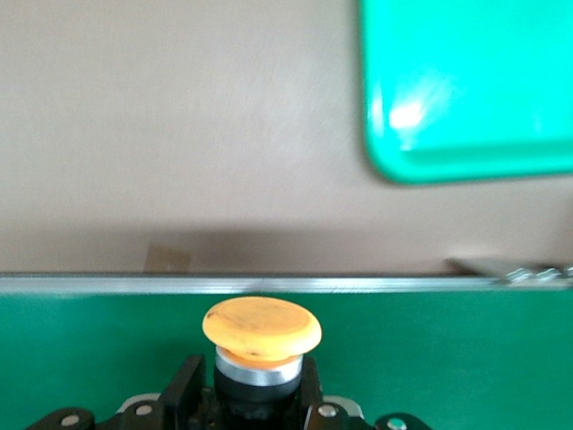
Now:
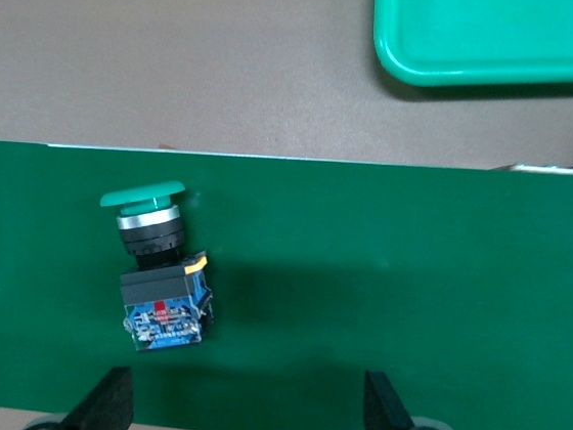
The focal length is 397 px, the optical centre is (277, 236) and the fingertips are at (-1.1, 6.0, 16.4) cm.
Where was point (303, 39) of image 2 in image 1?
[291, 130]
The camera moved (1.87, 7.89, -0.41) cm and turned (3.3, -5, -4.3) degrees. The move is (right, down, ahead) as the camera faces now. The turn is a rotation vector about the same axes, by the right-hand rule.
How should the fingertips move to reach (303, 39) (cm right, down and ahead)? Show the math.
Same point in image 1: (291, 130)
Lens distortion: small
Corrected for the turn = (291, 130) rotated by (-3.3, 5, 4.3) degrees = (332, 156)
Shift in y = 156 − 39 = 117 px
Pixels from centre = 156 − 236 = -80 px
Depth = (focal length × move down − pixels from centre × move ahead) ÷ shift = (397 × 7.89 − (-80) × (-0.41)) ÷ 117 = (3132.33 − 32.8) ÷ 117 = 3099.53 ÷ 117 = 26.5 cm
Right of the camera = (x − centre x) × depth ÷ focal length = (303 − 277) × 26.5 ÷ 397 = 1.7 cm
Down from the camera = (y − centre y) × depth ÷ focal length = (39 − 236) × 26.5 ÷ 397 = -13.1 cm
From the fingertips = (right, down, depth) − fingertips = (1.7, -13.1, 26.5) − (-1.1, 6.0, 16.4) = (2.8, -19.1, 10.1) cm
If I closed now, would that point be between the fingertips? no
